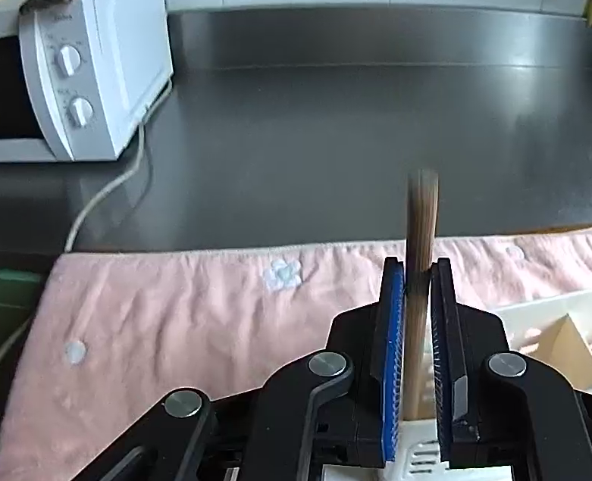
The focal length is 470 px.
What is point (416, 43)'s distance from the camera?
0.85 meters

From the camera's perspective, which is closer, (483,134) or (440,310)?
(440,310)

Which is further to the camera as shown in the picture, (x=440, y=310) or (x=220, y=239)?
(x=220, y=239)

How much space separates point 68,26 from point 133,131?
214 millimetres

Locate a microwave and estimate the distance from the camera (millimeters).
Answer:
[36, 73], 534 millimeters

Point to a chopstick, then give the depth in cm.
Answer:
(418, 270), 12.8 cm

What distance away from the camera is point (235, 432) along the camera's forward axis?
3.07 inches

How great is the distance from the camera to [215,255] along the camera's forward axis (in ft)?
1.63

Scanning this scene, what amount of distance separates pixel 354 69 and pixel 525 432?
0.88m

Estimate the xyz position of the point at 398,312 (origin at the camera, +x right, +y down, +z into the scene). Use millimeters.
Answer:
(22, 16, 101)

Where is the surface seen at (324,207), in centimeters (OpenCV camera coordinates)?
(3.4, -3.9, 55.9)

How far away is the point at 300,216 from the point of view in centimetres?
55.2

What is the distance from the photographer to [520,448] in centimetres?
6.2

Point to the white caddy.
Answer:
[574, 332]

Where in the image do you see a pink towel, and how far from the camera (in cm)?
[171, 316], 44.1 cm

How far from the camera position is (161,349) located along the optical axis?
0.41m

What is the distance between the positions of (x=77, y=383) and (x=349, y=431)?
15.49 inches

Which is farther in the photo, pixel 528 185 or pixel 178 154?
pixel 178 154

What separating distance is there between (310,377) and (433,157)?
59.2 cm

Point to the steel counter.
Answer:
[415,119]

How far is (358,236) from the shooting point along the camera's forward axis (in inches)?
20.40

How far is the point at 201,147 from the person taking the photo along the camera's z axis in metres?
0.68
